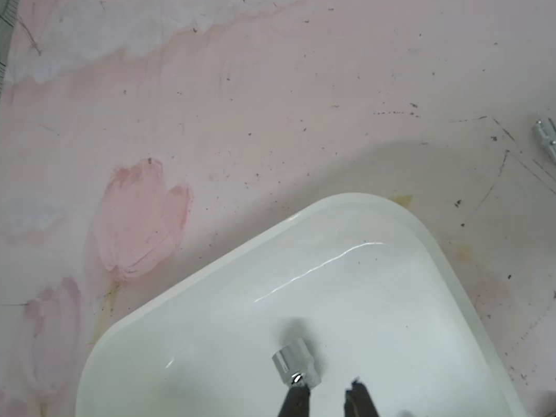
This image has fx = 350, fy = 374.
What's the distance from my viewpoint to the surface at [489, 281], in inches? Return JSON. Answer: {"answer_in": 7.9}
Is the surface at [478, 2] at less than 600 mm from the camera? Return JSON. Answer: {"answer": true}
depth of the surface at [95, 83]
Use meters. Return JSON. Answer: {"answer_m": 0.411}
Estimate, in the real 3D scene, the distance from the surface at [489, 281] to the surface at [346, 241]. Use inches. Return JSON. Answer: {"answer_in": 3.6}
